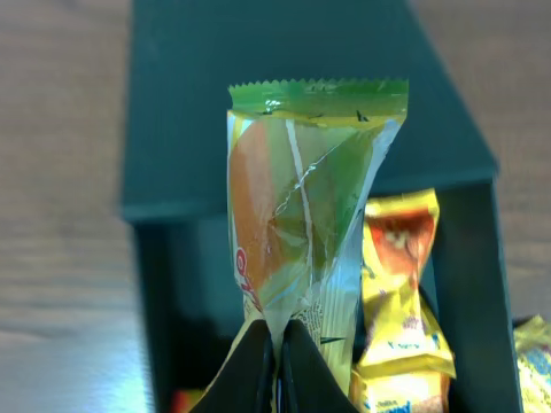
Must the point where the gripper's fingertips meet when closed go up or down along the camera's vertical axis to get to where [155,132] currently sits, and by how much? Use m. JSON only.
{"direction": "up", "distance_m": 0.075}

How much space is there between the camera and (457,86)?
0.291 m

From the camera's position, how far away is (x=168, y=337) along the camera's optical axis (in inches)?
9.23

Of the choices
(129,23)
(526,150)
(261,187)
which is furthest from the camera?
(526,150)

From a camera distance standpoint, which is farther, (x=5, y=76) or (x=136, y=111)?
(x=5, y=76)

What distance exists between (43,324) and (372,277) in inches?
8.92

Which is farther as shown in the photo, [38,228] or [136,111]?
[38,228]

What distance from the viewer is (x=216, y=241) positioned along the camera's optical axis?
26.4 centimetres

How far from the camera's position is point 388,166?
19.9cm

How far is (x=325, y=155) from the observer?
0.338 ft

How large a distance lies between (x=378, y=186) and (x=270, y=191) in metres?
0.108

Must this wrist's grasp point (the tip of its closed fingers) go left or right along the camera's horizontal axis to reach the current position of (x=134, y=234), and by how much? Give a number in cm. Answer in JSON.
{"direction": "left", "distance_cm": 6.8}

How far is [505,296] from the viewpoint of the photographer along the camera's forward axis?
0.662 feet

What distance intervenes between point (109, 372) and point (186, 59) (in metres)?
0.217

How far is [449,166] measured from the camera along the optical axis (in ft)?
0.656

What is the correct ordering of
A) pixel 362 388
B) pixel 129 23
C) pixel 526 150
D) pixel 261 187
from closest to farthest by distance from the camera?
pixel 261 187 → pixel 362 388 → pixel 129 23 → pixel 526 150

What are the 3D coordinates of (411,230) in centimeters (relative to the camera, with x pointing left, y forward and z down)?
(-8.9, 24.5, 1.6)

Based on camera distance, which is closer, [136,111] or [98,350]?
[136,111]

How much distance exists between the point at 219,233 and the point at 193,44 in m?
0.128

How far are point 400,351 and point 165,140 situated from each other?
19.5cm

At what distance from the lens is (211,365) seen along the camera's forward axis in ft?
0.850

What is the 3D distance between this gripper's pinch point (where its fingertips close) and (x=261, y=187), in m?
0.040

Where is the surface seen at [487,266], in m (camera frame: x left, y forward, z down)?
(-0.123, 0.215, 0.035)

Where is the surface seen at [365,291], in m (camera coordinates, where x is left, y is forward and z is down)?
(-0.063, 0.259, 0.060)

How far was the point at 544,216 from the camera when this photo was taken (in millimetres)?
293

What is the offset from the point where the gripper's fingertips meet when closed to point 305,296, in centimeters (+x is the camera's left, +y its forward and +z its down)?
(-0.9, 0.3, -1.0)

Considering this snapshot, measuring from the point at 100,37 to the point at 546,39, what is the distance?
1.145 ft
